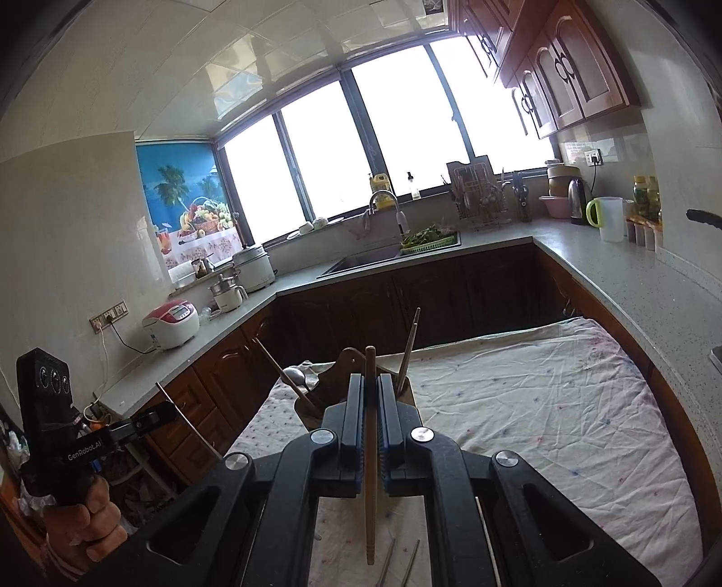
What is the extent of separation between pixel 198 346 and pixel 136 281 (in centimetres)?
67.5

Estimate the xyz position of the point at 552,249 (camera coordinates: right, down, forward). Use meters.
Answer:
(0.664, -0.216, 0.820)

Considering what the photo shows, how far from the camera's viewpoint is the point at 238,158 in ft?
6.75

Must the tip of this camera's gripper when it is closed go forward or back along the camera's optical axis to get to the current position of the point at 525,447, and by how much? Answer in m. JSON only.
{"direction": "forward", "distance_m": 0.176}

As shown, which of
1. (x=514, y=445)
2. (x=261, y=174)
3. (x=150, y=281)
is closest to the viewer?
(x=514, y=445)

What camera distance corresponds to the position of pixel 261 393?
4.440 ft

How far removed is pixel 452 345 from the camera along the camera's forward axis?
0.58 metres

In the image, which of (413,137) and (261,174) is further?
(261,174)

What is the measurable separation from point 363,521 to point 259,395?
1.21 m

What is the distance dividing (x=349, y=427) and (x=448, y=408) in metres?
0.40

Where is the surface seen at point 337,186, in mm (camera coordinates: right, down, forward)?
(-225, -943, 1972)

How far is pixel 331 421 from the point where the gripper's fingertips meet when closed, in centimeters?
4.2

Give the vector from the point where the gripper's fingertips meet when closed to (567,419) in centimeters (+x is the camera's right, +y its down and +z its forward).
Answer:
(29.6, 12.6, 17.9)

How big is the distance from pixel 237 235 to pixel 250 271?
67.9 cm

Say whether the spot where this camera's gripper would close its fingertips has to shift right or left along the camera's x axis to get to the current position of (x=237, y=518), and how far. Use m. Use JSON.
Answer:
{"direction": "left", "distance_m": 0.032}

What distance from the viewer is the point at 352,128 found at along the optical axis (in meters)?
1.74

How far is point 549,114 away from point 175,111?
2261 mm

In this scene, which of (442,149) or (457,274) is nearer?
(457,274)

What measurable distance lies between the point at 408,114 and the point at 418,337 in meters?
1.52

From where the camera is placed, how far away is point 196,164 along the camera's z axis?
1778 millimetres

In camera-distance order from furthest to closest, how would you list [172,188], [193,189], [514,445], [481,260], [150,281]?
[193,189] → [172,188] → [150,281] → [481,260] → [514,445]

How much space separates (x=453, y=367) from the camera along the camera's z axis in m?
0.53

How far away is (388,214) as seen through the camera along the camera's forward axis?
5.658ft

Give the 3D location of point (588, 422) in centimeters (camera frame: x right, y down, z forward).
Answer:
(32.1, 16.3, 28.3)

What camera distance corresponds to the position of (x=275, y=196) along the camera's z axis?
6.996 ft

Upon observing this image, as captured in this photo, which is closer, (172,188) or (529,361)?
(529,361)

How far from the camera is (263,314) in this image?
1.48 metres
